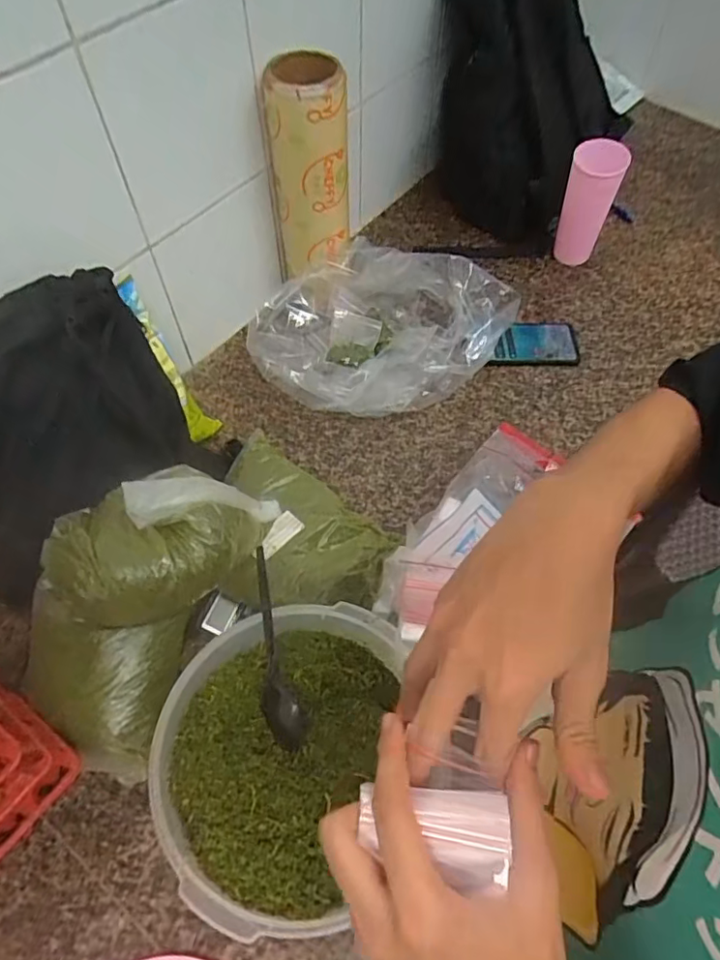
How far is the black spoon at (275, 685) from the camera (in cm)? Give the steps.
Edges: (257, 550), (306, 737)
Real size across the line of sight ~ 15.1 cm
Size in the image = sqrt((306 - 257)**2 + (737 - 550)**2) = 193 px
Focal length ~ 570 px
Distance = focal length * real size / size in the image = 570 * 15.1 / 193 = 44.6 cm
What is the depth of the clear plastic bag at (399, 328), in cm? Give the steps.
Edges: (248, 325), (513, 323)
Real size across the line of sight ~ 36.7 cm
Size in the image = sqrt((513 - 248)**2 + (325 - 323)**2) = 265 px
Distance = focal length * real size / size in the image = 570 * 36.7 / 265 = 78.9 cm
